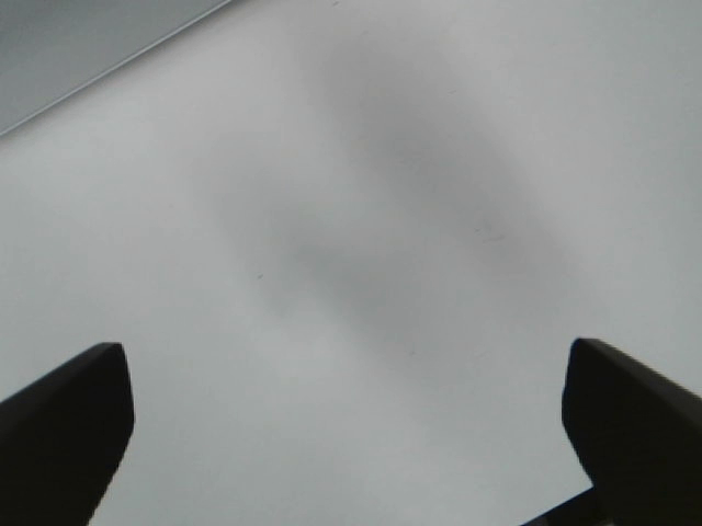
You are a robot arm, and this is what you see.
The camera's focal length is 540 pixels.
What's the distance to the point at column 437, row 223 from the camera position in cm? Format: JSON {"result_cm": 29.6}
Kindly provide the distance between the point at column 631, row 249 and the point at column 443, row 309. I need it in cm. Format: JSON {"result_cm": 10.5}
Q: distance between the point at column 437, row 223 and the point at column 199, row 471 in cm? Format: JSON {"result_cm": 19.2}
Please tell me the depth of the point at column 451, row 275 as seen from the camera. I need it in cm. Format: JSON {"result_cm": 29.6}
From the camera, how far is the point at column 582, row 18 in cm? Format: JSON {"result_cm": 29.2}
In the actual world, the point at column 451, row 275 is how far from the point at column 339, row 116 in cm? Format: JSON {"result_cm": 10.7}
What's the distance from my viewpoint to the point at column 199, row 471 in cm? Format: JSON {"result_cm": 30.5}
